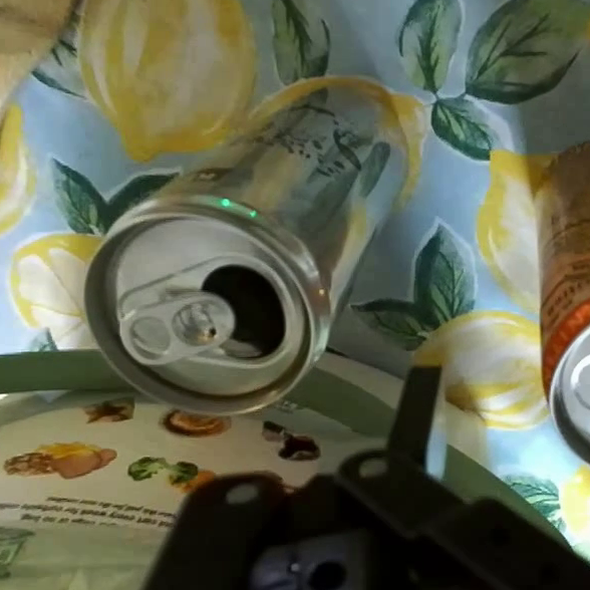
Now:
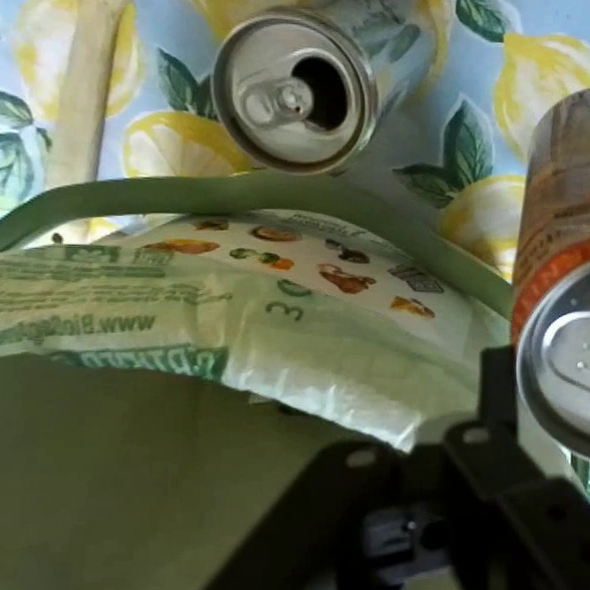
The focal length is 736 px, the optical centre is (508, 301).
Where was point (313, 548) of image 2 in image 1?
on the gripper
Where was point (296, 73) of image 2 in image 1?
[209, 286]
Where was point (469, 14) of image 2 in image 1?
[447, 127]
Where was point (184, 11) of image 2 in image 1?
[85, 115]
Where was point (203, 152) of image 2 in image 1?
hidden
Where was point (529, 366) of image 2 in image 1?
moved
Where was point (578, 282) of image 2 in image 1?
moved
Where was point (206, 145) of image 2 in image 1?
hidden
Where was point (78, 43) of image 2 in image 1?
out of view
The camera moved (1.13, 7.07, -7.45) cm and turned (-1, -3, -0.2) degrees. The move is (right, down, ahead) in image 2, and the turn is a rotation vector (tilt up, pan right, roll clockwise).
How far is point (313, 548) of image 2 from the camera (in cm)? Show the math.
Same point in image 1: it moves with the camera, so can't triangulate
Depth by eye ≈ 9.5 cm
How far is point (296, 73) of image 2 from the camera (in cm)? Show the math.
Same point in image 1: (209, 286)
Lens distortion: small
Corrected for the turn = (209, 286) rotated by (1, 3, 0.2) degrees = (253, 273)
Disparity in y = 273 - 73 = 200 px
Pixels from centre = 273 - 301 = -28 px
Depth = (focal length × move down - pixels from centre × move ahead) / disparity = (736 × 7.07 - (-28) × (-7.45)) / 200 = (5203.52 - 208.6) / 200 = 4994.92 / 200 = 25.0 cm
